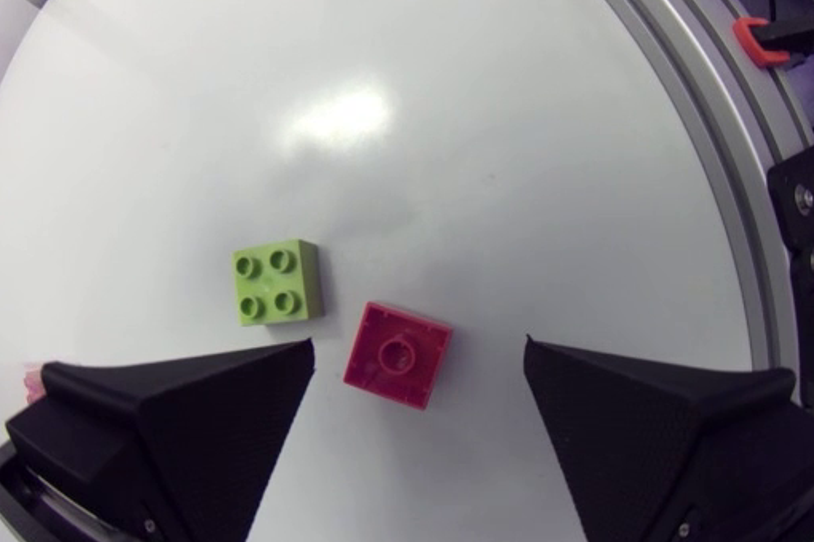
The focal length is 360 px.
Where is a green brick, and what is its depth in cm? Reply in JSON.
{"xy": [276, 282], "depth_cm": 13.4}
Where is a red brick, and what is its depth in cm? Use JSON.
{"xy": [398, 354], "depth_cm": 12.9}
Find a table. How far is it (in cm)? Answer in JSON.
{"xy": [403, 141], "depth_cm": 15.3}
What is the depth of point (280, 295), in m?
0.133
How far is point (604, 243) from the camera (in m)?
0.142
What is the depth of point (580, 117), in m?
0.147
